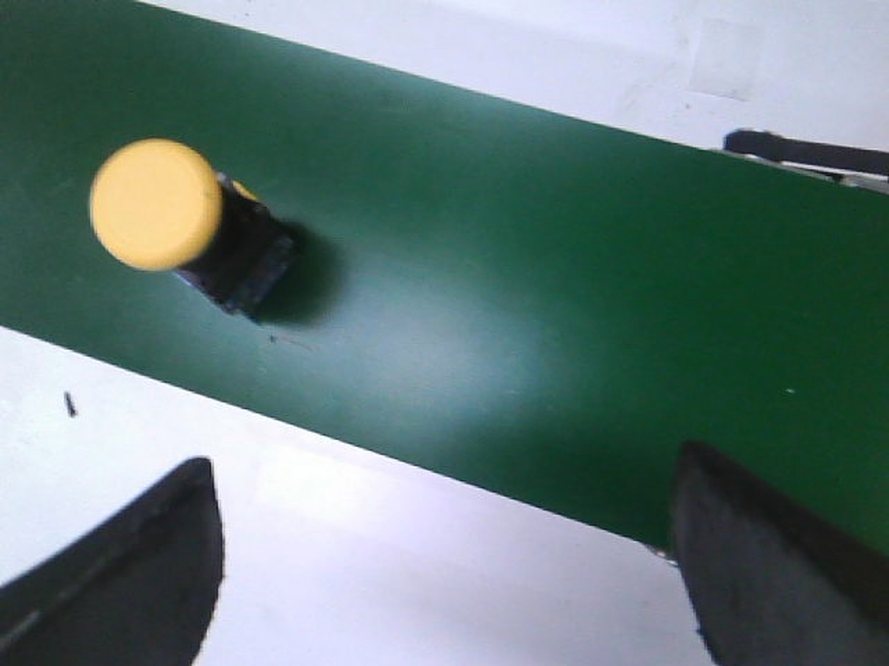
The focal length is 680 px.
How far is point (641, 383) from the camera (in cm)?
25.1
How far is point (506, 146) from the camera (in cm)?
26.7
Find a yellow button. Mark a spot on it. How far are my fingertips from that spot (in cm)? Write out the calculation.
Where the fingertips would meet: at (457, 504), depth ≈ 11.7 cm
Yellow button: at (156, 197), depth ≈ 19.2 cm
Forward = object depth - fingertip depth = 19.2 - 11.7 = 7.5 cm
Right of the fingertips ≈ -8.2 cm
Down from the fingertips ≈ -6.5 cm
Total distance = √(forward² + right² + down²) = √(7.5² + (-8.2)² + (-6.5)²) = 12.9 cm
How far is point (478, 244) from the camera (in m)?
0.263
